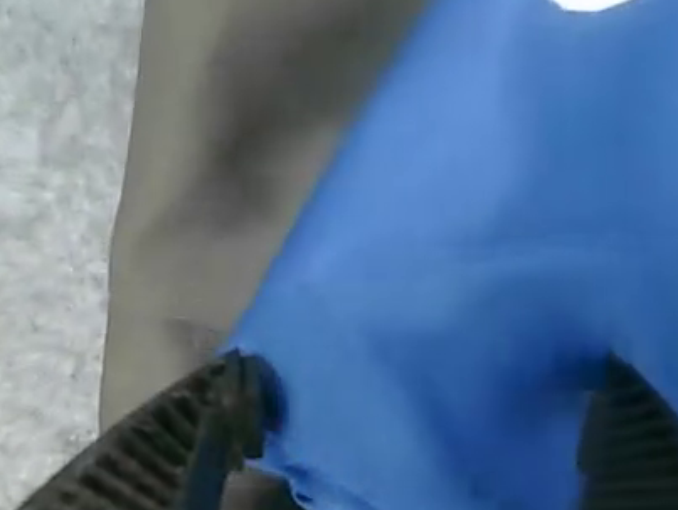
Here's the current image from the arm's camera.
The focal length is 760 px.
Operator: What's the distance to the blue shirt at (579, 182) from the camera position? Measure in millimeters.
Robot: 122 mm
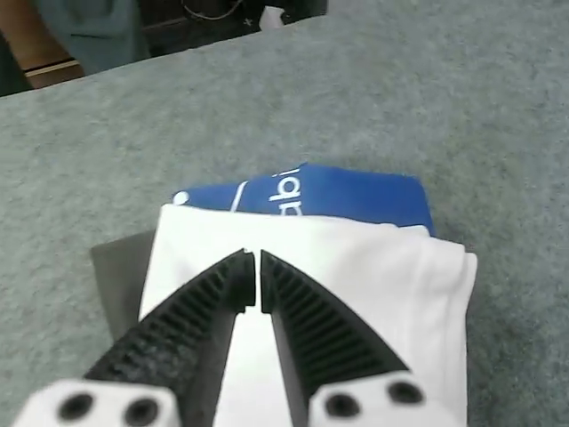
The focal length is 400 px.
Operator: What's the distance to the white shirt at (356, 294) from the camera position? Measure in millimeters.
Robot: 208 mm
